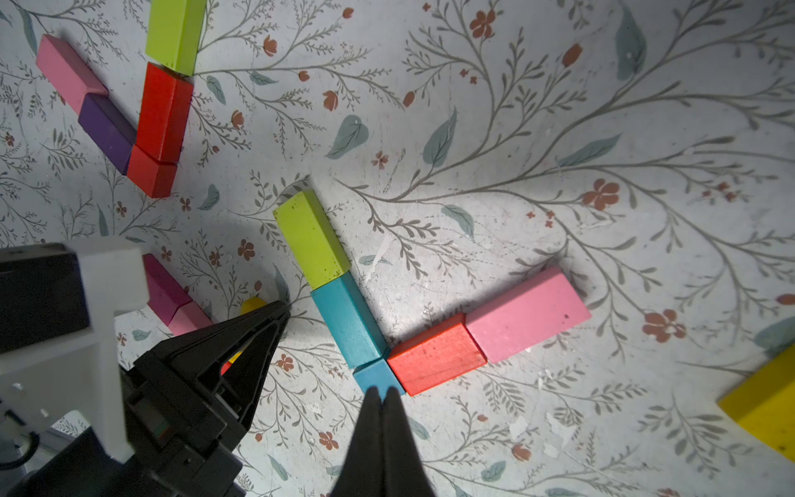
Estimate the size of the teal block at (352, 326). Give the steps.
Real span ~ 6.0 cm
Opposite edges: (329, 282), (371, 361)
Span in the image = sqrt((371 - 329)**2 + (361 - 282)**2) = 89 px
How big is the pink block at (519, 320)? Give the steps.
Real span ~ 6.0 cm
Opposite edges: (477, 344), (574, 290)
Span in the image = sqrt((574 - 477)**2 + (344 - 290)**2) = 111 px
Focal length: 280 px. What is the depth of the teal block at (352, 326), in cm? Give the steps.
Distance = focal length * real span / span in the image = 280 * 6.0 / 89 = 18.9 cm
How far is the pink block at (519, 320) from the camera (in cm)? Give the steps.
Distance = focal length * real span / span in the image = 280 * 6.0 / 111 = 15.1 cm
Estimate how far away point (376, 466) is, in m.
0.06
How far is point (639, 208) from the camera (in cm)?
14.5
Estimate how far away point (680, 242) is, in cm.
14.3
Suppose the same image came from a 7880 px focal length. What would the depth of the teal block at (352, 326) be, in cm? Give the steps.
Distance = focal length * real span / span in the image = 7880 * 6.0 / 89 = 531.2 cm
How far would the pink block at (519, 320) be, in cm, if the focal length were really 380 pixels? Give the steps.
Distance = focal length * real span / span in the image = 380 * 6.0 / 111 = 20.5 cm
